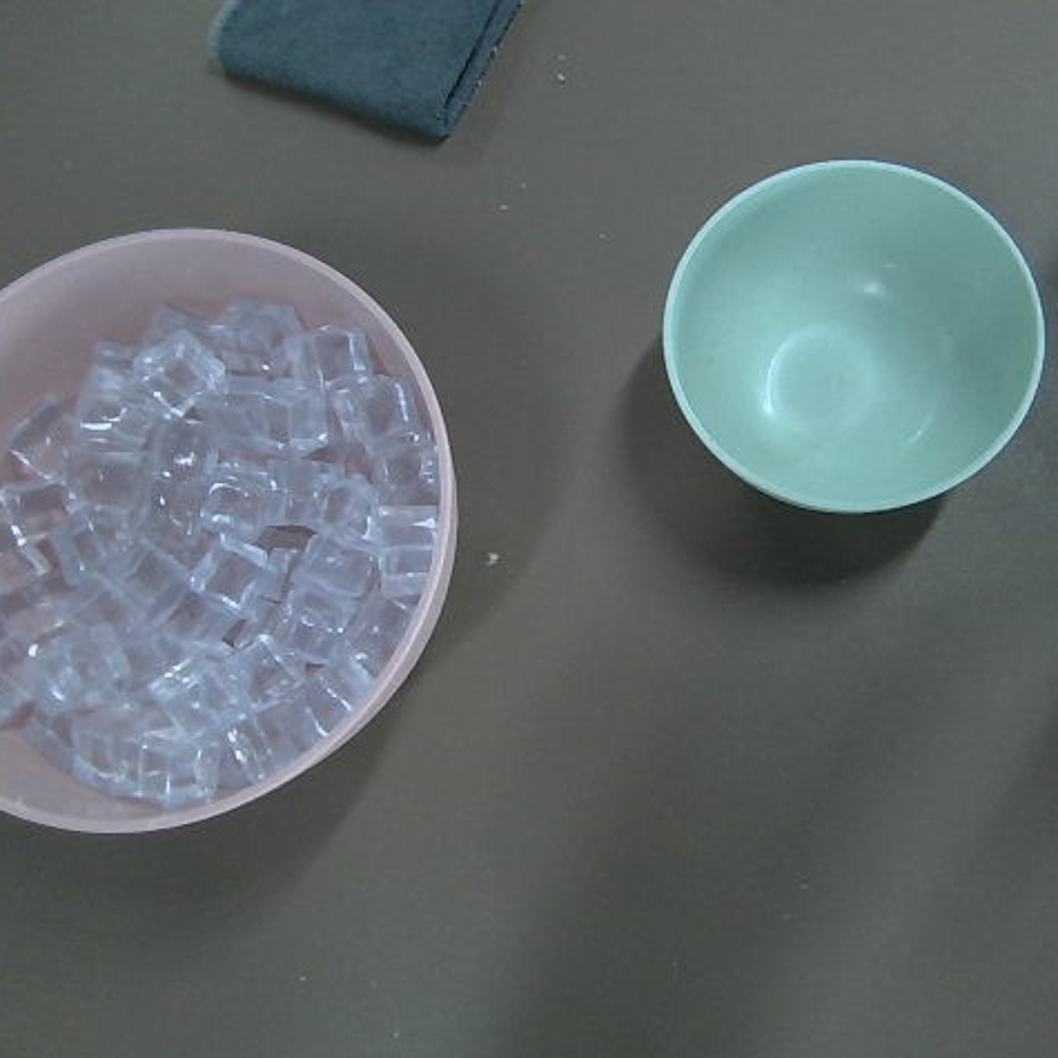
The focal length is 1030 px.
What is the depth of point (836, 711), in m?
0.394
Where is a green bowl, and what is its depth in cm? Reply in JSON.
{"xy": [856, 335], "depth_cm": 41.9}
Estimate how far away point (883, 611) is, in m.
0.402
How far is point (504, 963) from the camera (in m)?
0.382
